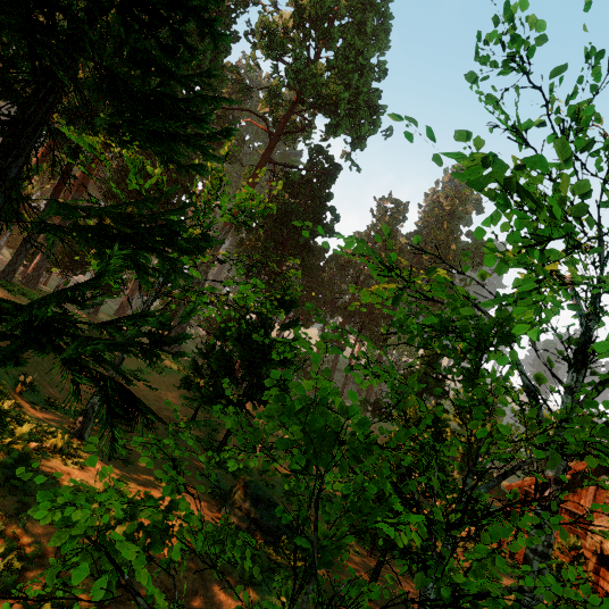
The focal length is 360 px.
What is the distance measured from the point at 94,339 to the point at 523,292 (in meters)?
4.65

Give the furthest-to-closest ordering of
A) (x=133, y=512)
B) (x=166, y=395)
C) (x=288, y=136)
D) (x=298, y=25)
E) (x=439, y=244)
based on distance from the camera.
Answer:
(x=439, y=244)
(x=288, y=136)
(x=298, y=25)
(x=166, y=395)
(x=133, y=512)

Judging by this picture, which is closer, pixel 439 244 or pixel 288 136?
pixel 288 136

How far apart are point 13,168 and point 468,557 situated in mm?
7482

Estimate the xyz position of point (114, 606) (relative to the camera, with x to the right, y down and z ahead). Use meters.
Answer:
(-3.59, 5.65, 7.01)

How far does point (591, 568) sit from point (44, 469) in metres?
20.9

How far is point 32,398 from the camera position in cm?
1455

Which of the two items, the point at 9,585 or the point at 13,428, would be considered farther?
the point at 13,428

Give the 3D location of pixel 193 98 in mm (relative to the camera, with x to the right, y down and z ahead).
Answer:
(-2419, -4499, 7635)

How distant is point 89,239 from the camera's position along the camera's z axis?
20.7 ft

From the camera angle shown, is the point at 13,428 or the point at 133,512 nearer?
the point at 133,512

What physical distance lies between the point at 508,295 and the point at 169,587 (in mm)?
8863

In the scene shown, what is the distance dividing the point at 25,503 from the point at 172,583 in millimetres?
3771

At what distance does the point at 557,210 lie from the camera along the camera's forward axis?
178 inches

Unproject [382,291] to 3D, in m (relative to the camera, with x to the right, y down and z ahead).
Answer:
(2.22, -0.40, 10.52)

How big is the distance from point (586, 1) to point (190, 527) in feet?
25.1

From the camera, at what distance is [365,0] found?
1494 inches

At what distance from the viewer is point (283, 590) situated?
354 centimetres

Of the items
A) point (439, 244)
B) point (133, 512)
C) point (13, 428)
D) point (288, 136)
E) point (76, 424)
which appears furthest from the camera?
point (439, 244)

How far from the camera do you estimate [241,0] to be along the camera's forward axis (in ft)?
121

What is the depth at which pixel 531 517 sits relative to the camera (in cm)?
274

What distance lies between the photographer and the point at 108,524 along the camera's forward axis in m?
2.97

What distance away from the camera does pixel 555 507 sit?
477 cm
